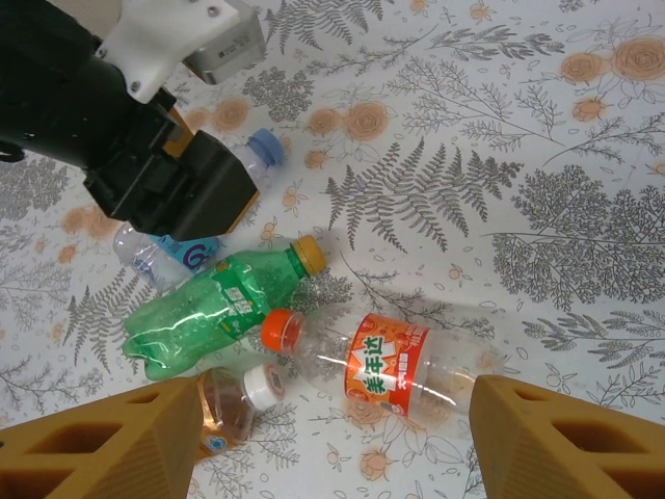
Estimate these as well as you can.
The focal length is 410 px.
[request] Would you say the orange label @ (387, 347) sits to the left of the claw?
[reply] no
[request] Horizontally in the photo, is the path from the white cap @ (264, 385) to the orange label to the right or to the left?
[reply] right
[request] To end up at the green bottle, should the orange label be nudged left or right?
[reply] left
